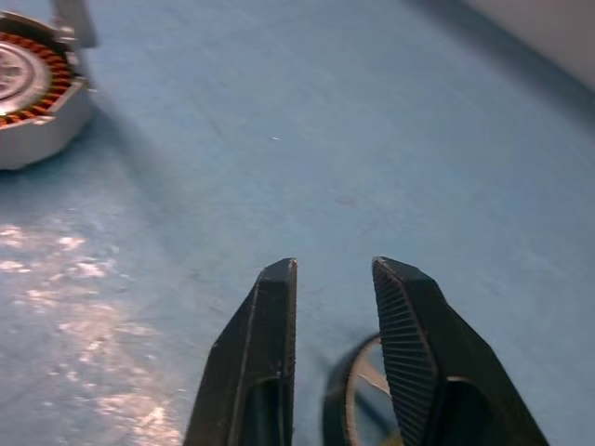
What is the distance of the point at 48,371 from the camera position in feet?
0.47

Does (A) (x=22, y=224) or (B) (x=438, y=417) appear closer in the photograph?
(B) (x=438, y=417)

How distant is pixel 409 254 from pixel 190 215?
0.14m

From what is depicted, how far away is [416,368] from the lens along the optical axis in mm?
68

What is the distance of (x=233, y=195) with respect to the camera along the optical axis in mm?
220

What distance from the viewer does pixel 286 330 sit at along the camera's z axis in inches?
2.73

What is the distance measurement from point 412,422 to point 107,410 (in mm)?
125

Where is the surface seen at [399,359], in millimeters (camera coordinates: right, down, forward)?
(22, 28, 77)

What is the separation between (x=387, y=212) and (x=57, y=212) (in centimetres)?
19.4

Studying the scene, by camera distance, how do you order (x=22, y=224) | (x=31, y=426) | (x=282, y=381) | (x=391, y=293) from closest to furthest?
(x=282, y=381) < (x=391, y=293) < (x=31, y=426) < (x=22, y=224)

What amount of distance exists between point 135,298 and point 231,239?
0.06 meters

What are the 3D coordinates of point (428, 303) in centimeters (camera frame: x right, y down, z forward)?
(2.7, 1.6, 7.4)

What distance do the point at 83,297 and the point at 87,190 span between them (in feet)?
0.20

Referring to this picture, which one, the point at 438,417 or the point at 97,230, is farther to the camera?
the point at 97,230

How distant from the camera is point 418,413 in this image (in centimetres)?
6.7

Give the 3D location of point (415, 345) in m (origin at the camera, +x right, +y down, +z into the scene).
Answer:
(0.023, 0.023, 0.070)

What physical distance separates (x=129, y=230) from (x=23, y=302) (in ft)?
0.18

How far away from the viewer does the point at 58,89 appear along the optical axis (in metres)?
0.19

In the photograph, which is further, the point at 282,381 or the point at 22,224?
the point at 22,224

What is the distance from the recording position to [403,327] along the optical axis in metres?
0.08

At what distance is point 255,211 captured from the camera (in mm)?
218

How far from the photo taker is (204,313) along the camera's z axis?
17.5 centimetres

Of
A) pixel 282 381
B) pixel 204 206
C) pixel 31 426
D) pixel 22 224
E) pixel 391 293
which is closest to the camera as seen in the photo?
pixel 282 381
